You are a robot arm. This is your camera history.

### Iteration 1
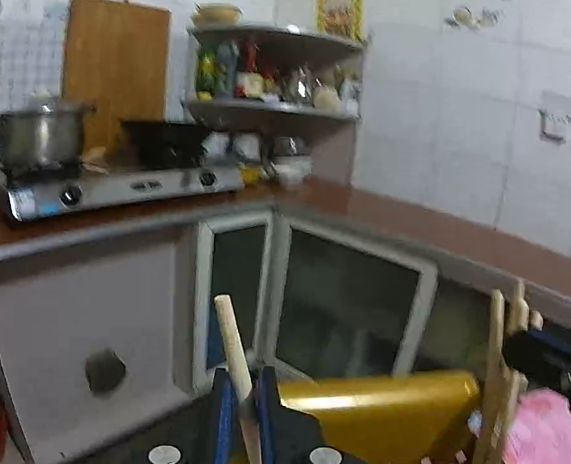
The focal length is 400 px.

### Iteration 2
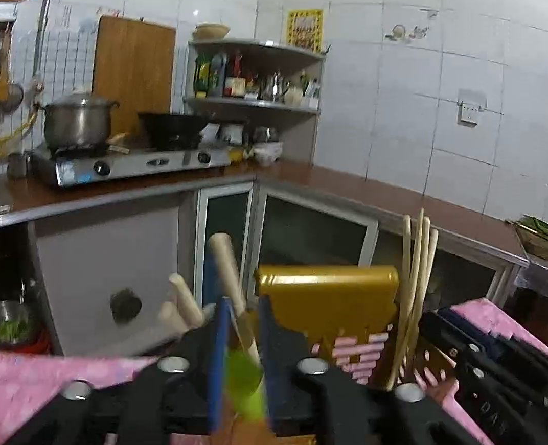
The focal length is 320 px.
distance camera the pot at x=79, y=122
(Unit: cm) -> About 82.2 centimetres from the camera.
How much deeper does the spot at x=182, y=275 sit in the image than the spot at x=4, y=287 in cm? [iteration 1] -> The gap is 42.4 centimetres.
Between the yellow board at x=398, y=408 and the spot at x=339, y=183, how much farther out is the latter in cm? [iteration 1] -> The spot at x=339, y=183 is 164.5 centimetres farther back.
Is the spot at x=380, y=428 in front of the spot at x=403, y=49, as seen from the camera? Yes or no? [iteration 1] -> yes
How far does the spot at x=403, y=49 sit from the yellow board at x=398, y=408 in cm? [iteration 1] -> roughly 166.6 centimetres
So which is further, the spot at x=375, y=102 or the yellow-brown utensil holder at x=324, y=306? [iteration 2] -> Looks like the spot at x=375, y=102.
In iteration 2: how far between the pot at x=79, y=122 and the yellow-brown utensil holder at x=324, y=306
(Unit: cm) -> I'd say 96.4 centimetres.
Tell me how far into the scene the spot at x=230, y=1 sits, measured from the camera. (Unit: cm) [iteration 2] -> About 159.3 centimetres from the camera.
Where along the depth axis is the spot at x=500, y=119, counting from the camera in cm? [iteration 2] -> About 115.4 centimetres from the camera.
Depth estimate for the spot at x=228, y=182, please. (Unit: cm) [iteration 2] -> About 121.2 centimetres from the camera.
